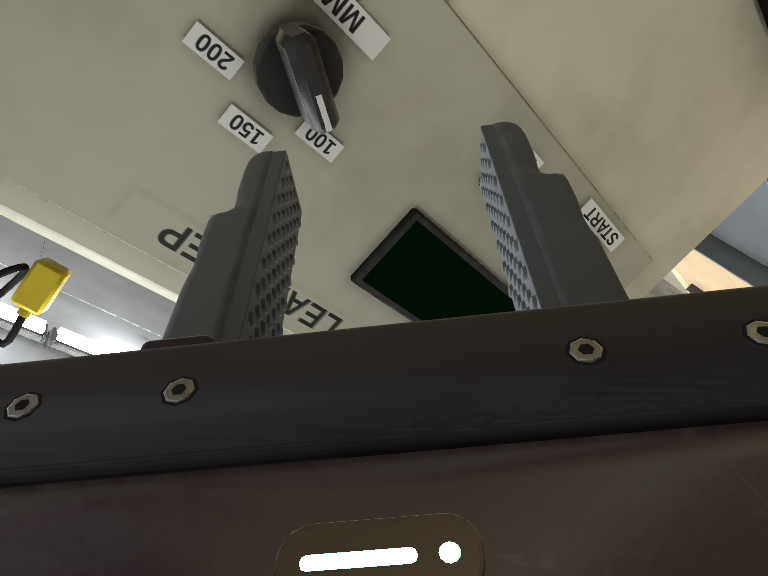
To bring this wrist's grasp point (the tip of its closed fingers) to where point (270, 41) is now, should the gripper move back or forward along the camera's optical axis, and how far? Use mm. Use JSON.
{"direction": "forward", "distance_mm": 53}

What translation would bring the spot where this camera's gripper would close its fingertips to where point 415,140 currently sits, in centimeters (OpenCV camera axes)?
(1.3, -3.5, 10.6)

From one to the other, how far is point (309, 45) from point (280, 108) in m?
0.035

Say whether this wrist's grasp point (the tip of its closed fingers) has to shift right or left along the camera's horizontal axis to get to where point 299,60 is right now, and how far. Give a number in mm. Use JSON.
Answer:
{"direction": "left", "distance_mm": 29}

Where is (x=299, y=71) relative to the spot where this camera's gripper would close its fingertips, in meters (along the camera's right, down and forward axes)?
(-0.030, -0.042, 0.042)

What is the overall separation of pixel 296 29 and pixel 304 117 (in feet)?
0.104

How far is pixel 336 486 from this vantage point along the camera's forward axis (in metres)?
0.061

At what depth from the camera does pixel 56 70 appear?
8.02 inches

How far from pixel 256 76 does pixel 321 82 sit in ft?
0.095

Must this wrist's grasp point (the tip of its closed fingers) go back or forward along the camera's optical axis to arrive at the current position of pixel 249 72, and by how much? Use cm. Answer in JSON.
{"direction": "forward", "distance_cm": 6.5}

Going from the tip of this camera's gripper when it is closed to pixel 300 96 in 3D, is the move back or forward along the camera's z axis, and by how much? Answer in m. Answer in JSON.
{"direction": "forward", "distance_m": 0.050}

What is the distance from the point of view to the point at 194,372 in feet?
0.253

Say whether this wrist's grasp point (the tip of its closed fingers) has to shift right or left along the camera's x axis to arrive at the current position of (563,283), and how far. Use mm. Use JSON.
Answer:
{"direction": "right", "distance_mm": 29}

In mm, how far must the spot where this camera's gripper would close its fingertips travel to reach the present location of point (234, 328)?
75

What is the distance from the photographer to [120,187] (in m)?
0.232

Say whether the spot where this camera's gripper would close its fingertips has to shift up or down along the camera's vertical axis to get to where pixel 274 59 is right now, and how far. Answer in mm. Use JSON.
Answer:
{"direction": "up", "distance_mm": 52}

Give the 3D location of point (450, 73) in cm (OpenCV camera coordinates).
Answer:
(2.9, -9.2, 25.6)

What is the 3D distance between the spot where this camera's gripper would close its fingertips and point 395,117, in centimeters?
10.6

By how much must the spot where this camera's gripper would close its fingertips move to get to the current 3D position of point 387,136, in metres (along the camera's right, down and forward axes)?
(0.001, -0.035, 0.100)

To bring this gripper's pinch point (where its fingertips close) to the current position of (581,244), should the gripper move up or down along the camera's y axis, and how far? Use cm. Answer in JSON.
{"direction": "down", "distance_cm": 2.4}
